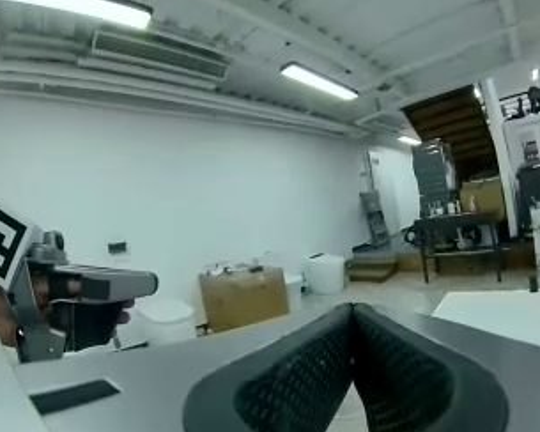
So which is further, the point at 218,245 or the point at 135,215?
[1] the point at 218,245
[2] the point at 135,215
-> 1
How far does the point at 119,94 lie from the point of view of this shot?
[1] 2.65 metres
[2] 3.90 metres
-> 1
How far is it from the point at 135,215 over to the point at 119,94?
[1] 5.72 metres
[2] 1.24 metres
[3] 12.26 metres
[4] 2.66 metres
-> 2
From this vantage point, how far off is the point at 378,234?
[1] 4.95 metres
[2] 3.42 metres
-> 1
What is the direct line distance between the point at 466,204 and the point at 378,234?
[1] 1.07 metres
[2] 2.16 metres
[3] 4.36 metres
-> 2
